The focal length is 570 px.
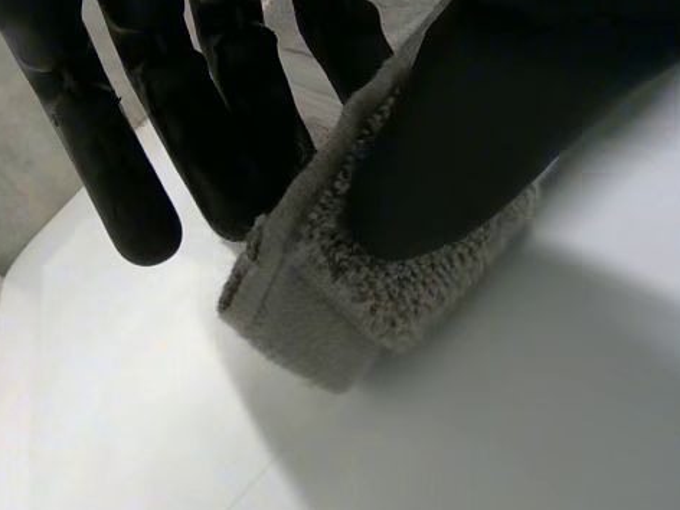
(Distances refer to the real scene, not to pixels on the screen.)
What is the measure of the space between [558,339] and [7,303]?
50.7cm

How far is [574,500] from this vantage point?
0.376ft

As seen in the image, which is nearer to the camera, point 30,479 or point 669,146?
point 669,146

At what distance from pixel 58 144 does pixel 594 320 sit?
23.54 inches

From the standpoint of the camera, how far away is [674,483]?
10.7 cm

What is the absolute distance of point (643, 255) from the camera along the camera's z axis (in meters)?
0.14

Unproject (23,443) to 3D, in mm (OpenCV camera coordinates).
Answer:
(-170, 101, 294)

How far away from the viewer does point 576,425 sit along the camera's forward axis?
123 millimetres

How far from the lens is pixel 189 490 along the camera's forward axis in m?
0.19

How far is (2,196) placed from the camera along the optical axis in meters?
0.58

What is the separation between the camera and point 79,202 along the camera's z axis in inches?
22.30

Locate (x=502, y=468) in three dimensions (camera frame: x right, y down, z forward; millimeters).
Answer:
(35, 47, 126)

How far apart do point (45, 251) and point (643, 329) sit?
21.03 inches

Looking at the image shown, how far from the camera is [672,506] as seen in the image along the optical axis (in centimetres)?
10.6

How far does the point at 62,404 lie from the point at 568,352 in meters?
0.26

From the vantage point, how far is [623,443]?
0.381 ft

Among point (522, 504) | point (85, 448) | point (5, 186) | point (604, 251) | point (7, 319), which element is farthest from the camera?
point (5, 186)

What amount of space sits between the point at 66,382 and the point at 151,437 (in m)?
0.11

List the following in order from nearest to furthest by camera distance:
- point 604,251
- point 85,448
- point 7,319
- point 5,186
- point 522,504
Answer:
point 522,504 < point 604,251 < point 85,448 < point 7,319 < point 5,186

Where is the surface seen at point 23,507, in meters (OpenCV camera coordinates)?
(-0.147, 0.118, 0.254)

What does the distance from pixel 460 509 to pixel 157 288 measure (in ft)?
0.72

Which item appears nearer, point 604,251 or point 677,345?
point 677,345

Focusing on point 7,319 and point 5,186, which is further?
point 5,186
